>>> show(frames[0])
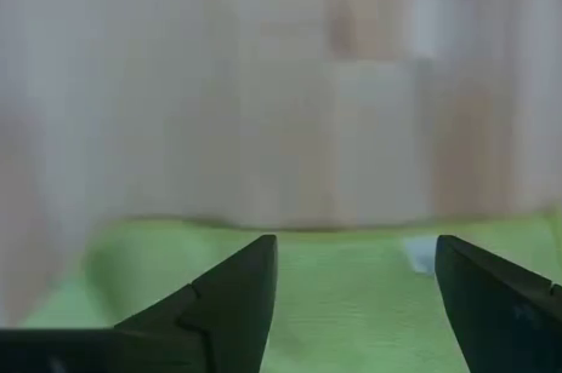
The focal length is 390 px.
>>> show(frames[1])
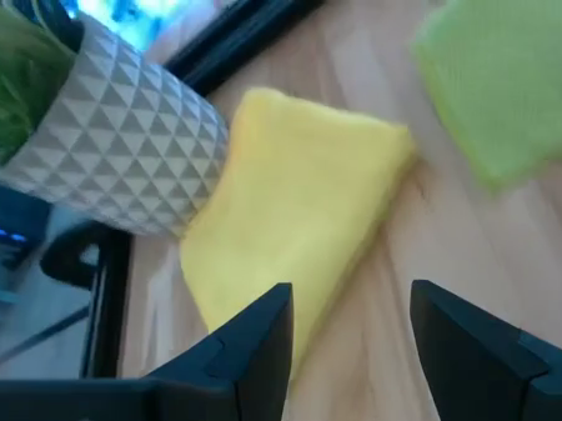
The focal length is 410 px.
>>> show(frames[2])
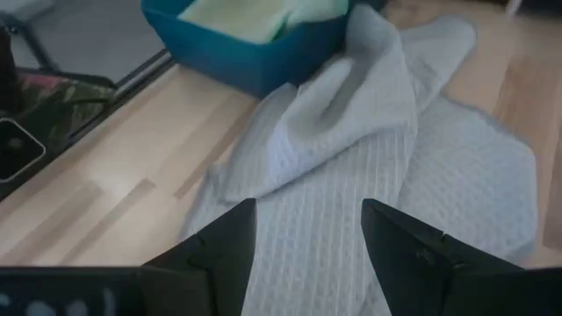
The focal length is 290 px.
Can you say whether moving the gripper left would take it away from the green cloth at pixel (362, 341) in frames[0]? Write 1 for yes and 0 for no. 1
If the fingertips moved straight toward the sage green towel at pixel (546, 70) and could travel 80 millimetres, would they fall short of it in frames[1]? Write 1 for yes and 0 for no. 1
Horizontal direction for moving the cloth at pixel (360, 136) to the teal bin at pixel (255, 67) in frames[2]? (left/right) Left
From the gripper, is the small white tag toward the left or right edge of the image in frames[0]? Right
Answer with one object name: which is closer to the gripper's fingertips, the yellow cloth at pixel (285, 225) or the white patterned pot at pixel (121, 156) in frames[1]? The yellow cloth
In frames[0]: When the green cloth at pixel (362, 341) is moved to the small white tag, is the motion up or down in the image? Up
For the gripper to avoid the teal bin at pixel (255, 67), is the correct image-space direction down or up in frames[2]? Down
